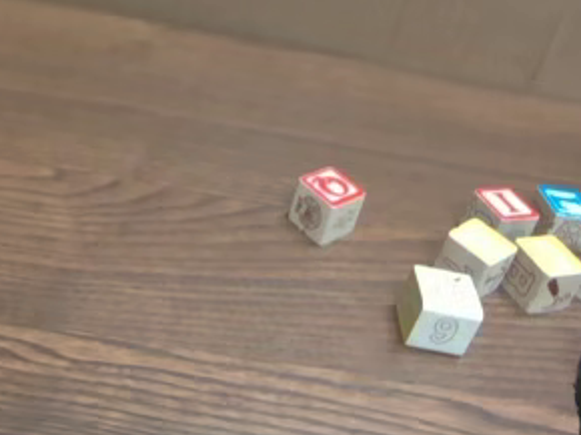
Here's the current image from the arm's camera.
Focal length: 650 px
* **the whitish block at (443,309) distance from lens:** 12 in
